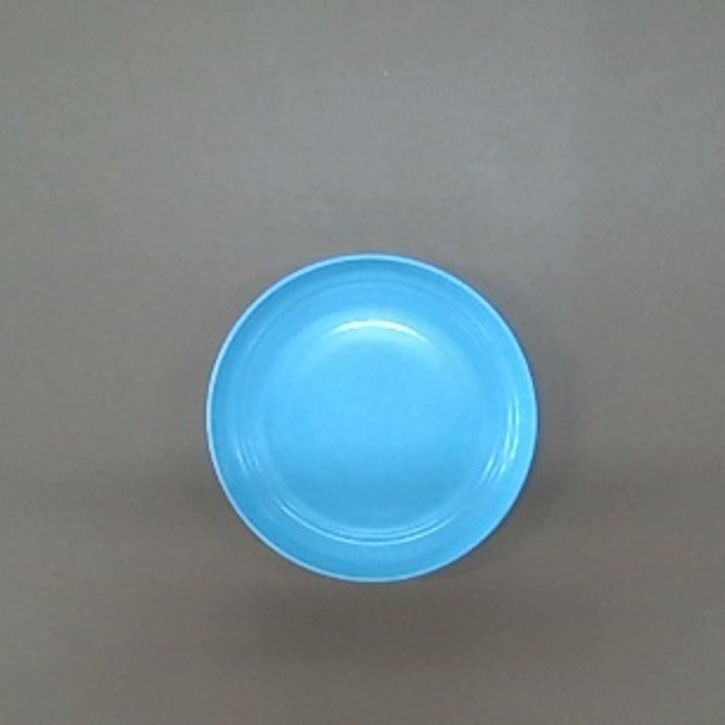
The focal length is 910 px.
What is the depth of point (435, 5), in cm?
52.2
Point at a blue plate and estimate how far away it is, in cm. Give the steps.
Location: (371, 397)
Edge pixels: (255, 302), (488, 534)
Apparent size = √((488 - 255)² + (534 - 302)²) = 329 px
True size ≈ 19.6 cm
Distance = focal length · true size / apparent size = 910 · 19.6 / 329 = 54.2 cm
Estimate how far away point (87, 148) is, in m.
0.546
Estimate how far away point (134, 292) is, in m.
0.559
